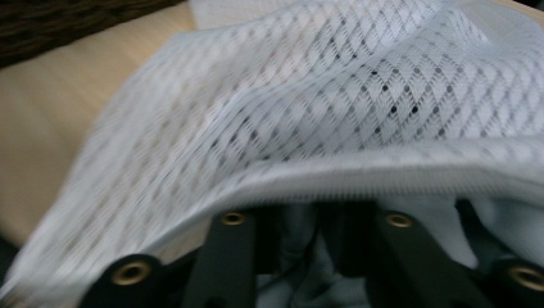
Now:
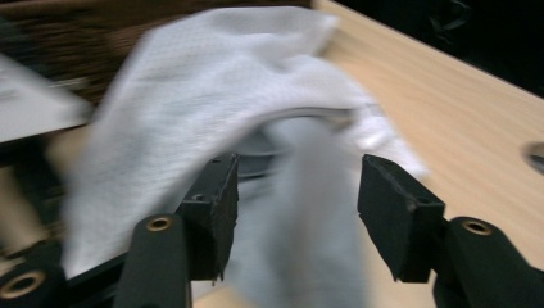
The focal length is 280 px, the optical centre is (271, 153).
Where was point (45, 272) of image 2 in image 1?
on the gripper
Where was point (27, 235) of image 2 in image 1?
out of view
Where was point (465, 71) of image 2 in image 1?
out of view
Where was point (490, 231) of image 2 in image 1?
on the gripper
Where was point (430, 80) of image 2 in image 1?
out of view
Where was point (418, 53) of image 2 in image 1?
out of view
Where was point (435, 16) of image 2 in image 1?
out of view
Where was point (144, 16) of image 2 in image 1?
out of view
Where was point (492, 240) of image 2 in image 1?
on the gripper
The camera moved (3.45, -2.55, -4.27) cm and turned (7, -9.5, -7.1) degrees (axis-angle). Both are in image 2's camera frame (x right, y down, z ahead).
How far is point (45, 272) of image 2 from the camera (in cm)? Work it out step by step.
Same point in image 1: it moves with the camera, so can't triangulate
Depth ≈ 5.6 cm
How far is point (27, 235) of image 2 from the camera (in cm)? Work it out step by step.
Same point in image 1: out of view, so can't triangulate
Depth ≈ 20.8 cm
